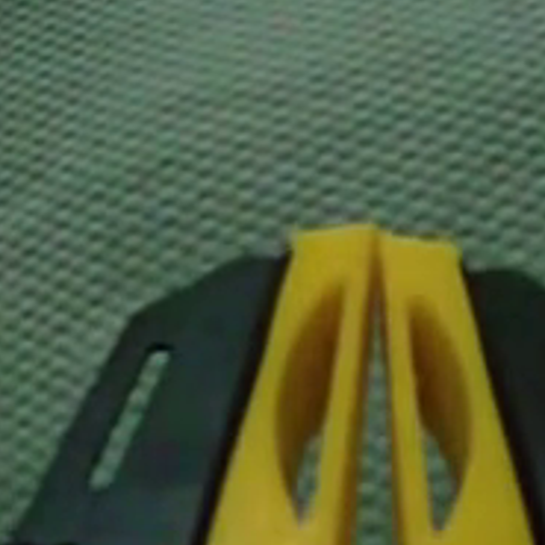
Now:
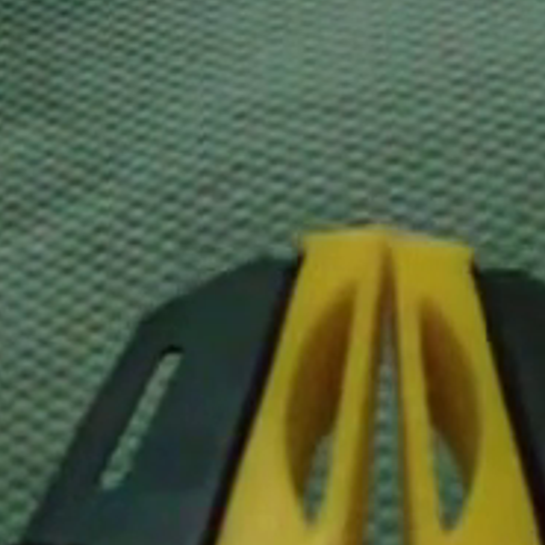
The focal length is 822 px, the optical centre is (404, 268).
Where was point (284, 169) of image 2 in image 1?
[214, 163]
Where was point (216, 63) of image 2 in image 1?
[147, 53]
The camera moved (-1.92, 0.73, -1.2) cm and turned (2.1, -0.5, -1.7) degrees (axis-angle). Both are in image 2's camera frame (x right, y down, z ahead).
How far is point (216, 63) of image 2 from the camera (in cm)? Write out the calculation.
Match in image 1: (147, 53)
Lens distortion: too large to triangulate
Depth by eye ~ 32.0 cm
